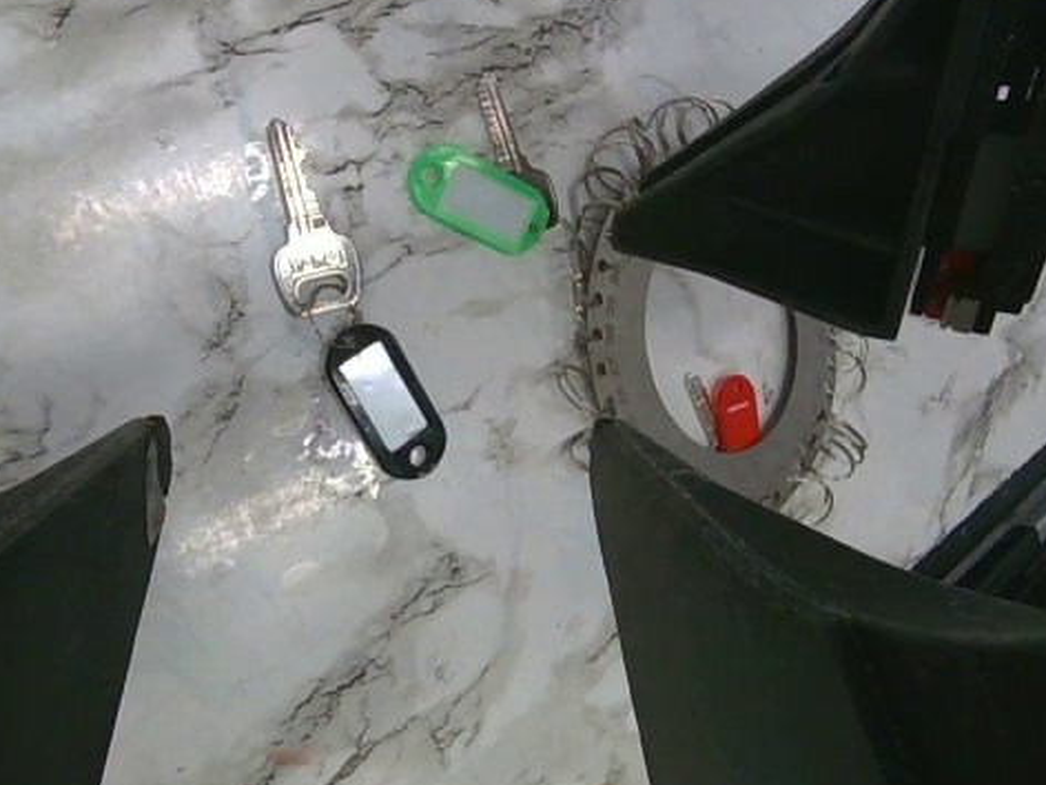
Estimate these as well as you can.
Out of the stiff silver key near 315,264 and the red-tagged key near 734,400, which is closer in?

The stiff silver key, it seems.

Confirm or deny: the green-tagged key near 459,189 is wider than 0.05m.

nope

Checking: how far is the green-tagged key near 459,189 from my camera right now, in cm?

Its depth is about 25.9cm.

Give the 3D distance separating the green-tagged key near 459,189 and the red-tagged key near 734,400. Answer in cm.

~13.8cm

